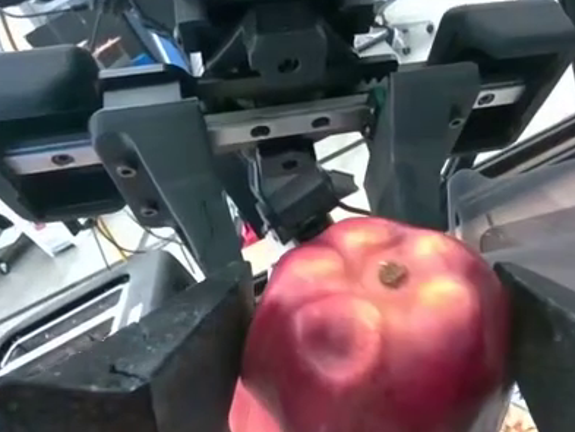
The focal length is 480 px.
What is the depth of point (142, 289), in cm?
43.4
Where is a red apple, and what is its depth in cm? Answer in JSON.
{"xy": [376, 349], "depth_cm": 7.5}
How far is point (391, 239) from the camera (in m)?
0.091
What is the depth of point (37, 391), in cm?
4.0
